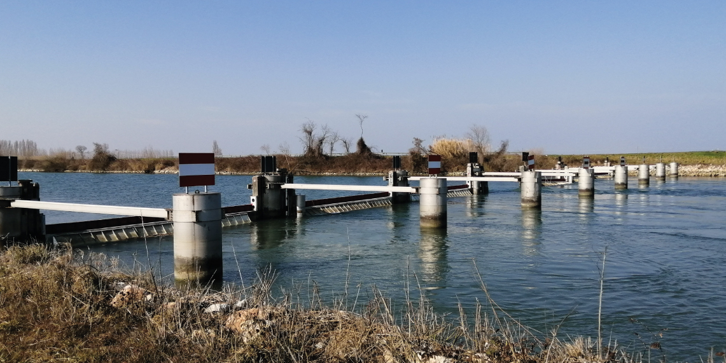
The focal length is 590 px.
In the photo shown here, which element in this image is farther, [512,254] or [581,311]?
[512,254]

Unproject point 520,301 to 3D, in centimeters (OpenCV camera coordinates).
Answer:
(235, 179, 881)

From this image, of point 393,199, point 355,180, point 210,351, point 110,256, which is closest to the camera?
point 210,351

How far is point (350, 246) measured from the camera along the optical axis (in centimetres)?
1457

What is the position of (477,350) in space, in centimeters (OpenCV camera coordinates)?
(85, 126, 437)

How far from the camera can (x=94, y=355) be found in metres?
4.44

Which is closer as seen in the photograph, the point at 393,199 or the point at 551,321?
the point at 551,321

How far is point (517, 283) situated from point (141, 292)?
641 centimetres

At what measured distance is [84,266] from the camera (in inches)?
264

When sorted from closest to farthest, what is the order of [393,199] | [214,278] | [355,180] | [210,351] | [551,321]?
[210,351]
[551,321]
[214,278]
[393,199]
[355,180]

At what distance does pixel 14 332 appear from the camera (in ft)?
16.4

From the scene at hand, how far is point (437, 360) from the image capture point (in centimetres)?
432

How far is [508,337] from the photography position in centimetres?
506

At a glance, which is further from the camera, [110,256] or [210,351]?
[110,256]

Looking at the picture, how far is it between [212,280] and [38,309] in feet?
13.0

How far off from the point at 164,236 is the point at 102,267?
829 centimetres

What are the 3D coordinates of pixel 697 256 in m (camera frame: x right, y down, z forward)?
(7.32, 1.65, 12.93)

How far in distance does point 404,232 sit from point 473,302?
8418 mm

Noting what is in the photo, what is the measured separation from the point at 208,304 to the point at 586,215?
18.5 m

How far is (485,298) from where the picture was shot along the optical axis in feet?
29.6

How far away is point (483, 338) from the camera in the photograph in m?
4.68

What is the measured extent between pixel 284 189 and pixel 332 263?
9163mm

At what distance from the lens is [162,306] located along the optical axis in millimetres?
5509
